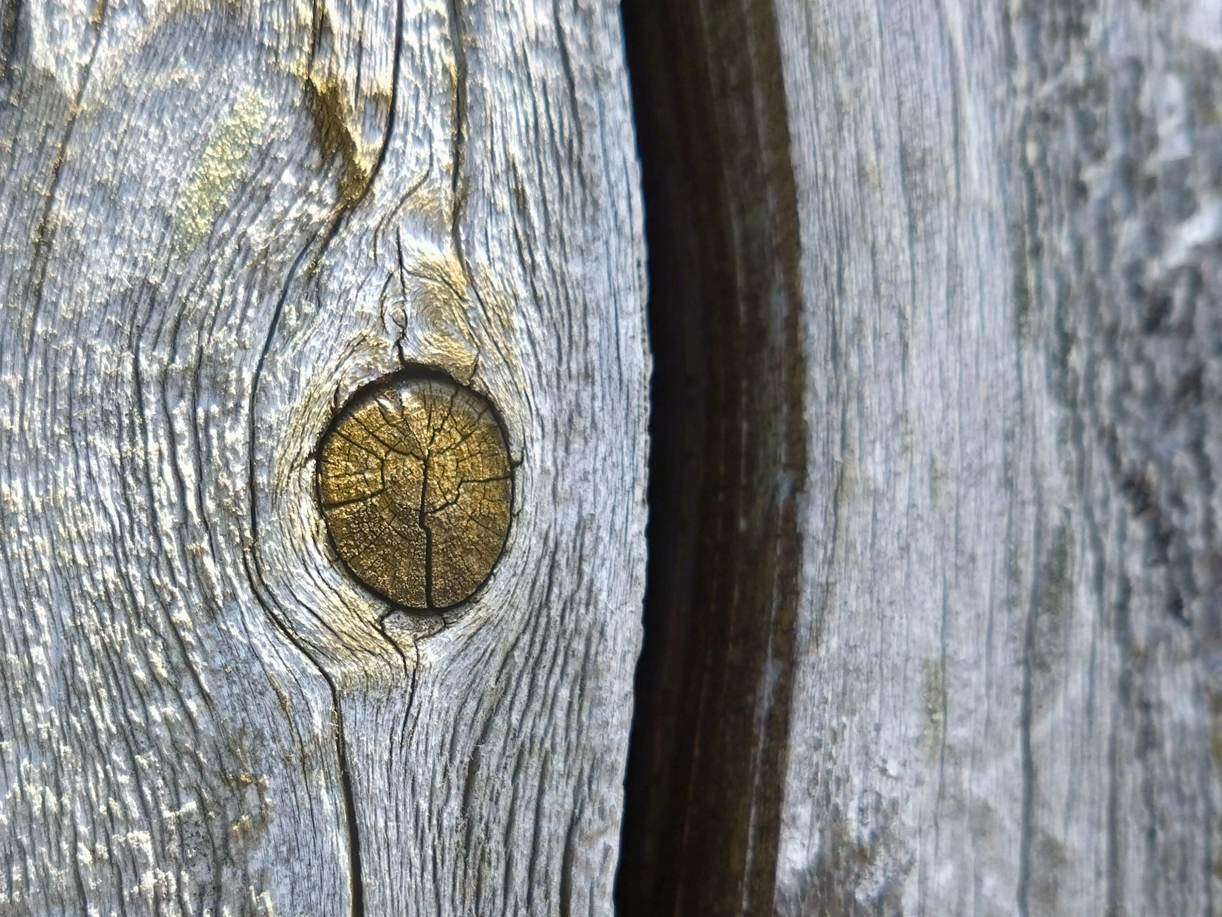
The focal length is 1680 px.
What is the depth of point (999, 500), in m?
0.15
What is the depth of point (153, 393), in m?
0.15
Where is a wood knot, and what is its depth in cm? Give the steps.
Pixel: (416, 487)
Edge pixels: (405, 372), (427, 607)
Size in pixels = √((427 − 405)² + (607 − 372)²) = 236 px
Real size ≈ 2.2 cm
Distance = focal length × real size / size in pixels = 1680 × 2.2 / 236 = 15.7 cm
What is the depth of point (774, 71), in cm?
15.9
